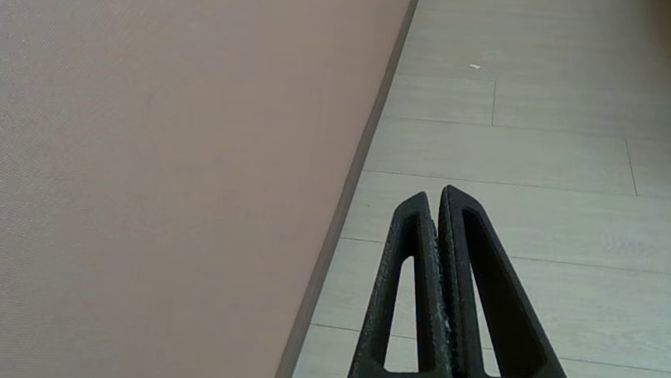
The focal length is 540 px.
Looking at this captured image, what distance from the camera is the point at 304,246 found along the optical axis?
2.753 ft

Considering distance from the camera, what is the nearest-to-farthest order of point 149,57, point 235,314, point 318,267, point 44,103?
1. point 44,103
2. point 149,57
3. point 235,314
4. point 318,267

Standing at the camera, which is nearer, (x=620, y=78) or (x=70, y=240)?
(x=70, y=240)

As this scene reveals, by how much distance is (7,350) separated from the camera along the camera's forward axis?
0.312m

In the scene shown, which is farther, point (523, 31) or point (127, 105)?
point (523, 31)

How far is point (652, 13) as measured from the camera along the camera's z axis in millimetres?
1537

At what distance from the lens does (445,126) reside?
1226 mm

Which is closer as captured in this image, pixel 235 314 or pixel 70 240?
pixel 70 240

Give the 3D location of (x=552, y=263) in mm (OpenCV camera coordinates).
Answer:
(378, 129, 908)

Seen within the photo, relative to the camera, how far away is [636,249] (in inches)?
35.75

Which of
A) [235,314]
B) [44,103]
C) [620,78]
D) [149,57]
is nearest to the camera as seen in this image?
[44,103]

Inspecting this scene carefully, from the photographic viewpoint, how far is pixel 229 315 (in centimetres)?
59.5

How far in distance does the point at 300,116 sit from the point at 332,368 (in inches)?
14.81

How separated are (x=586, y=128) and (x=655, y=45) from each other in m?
0.455

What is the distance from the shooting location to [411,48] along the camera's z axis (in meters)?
1.499

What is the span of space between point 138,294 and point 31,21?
0.674 ft

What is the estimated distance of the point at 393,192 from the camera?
1.080 meters

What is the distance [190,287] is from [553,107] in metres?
1.018

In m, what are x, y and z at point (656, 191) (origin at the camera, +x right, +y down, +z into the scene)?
(0.628, 0.004, 1.006)

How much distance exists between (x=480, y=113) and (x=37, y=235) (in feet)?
3.522

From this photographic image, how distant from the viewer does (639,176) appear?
3.421ft

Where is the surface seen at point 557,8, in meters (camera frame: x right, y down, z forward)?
(0.663, -0.538, 1.606)

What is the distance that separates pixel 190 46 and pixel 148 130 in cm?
9.2
